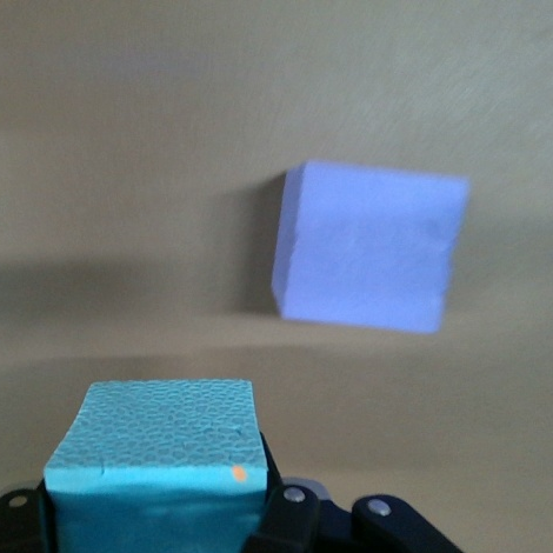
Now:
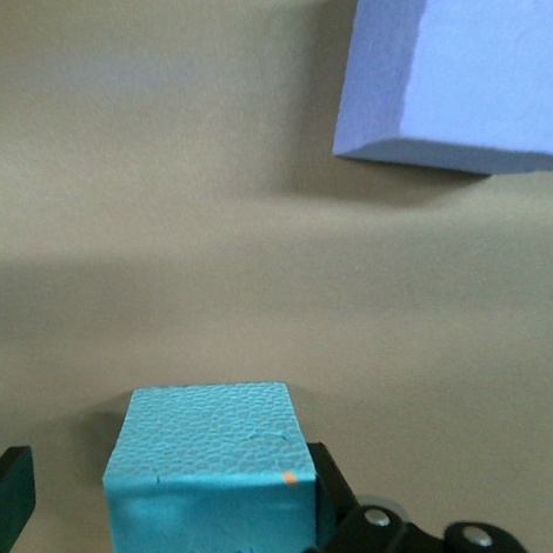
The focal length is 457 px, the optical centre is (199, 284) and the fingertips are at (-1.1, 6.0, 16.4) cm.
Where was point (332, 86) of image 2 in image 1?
[270, 246]
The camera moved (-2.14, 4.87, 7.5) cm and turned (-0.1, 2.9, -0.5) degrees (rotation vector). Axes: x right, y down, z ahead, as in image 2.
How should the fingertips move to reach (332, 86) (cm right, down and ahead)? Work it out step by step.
Same point in image 1: (270, 246)
Lens distortion: small
Without the rotation = (270, 246) rotated by (0.1, -2.9, 0.5) degrees = (247, 246)
Disparity in y = 246 - 86 = 160 px
Pixels from centre = 246 - 284 = -38 px
Depth = (focal length * move down - pixels from centre * move ahead) / disparity = (457 * 4.87 - (-38) * 7.5) / 160 = (2225.59 - (-285)) / 160 = 2510.59 / 160 = 15.7 cm
Right of the camera = (x - centre x) * depth / focal length = (332 - 199) * 15.7 / 457 = 4.6 cm
Down from the camera = (y - centre y) * depth / focal length = (86 - 284) * 15.7 / 457 = -6.8 cm
Offset = (right, down, depth) - fingertips = (4.6, -6.8, 15.7) - (-1.1, 6.0, 16.4) = (5.7, -12.8, -0.7) cm
Between the fingers? no
